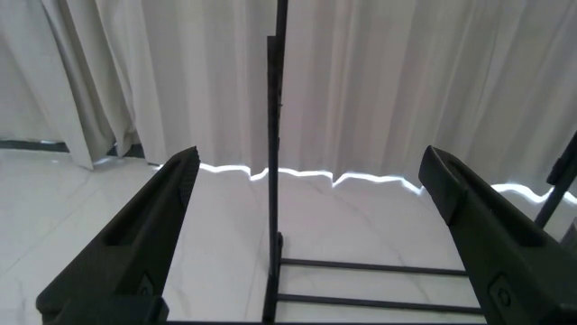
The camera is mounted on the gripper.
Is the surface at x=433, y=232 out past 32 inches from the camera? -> yes
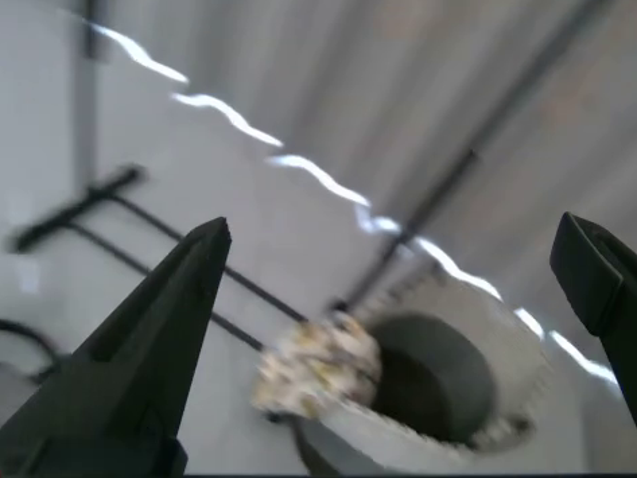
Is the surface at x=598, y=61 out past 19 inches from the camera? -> yes
